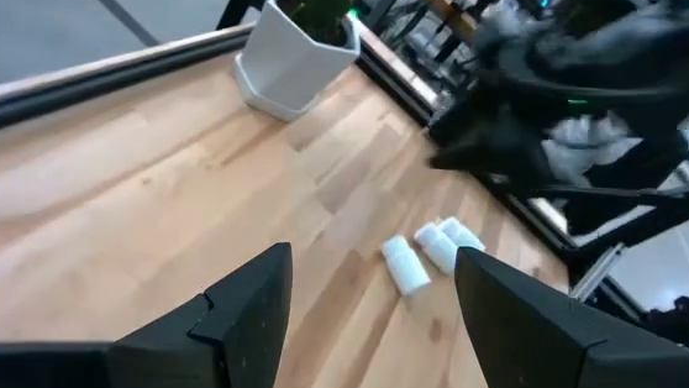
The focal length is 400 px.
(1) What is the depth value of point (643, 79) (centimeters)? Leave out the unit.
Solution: 25.0
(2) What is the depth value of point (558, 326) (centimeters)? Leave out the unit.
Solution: 6.4
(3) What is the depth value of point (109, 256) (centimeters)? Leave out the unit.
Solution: 34.0
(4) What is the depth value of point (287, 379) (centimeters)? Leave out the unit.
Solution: 36.7
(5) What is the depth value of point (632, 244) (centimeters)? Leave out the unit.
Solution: 75.0
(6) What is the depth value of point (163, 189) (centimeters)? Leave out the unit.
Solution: 40.6
